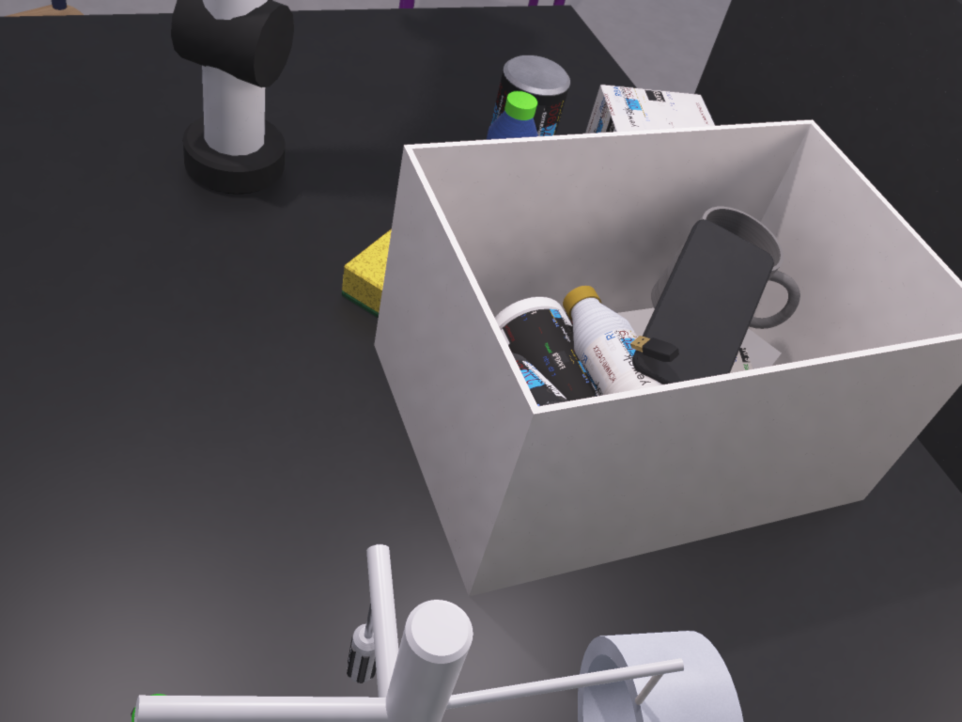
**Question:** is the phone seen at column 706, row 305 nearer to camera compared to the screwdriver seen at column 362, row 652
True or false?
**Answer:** False

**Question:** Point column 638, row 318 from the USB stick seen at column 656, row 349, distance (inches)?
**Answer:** ~10.1 in

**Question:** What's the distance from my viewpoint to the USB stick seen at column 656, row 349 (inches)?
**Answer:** ~27.7 in

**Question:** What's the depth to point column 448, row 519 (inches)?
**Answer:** ~29.0 in

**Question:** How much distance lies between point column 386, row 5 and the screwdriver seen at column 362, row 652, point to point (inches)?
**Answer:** ~114.5 in

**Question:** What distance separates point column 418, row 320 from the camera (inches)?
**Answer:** ~29.0 in

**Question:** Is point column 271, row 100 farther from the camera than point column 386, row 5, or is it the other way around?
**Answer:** Point column 386, row 5

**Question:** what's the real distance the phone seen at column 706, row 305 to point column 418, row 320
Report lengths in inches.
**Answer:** ~8.9 in

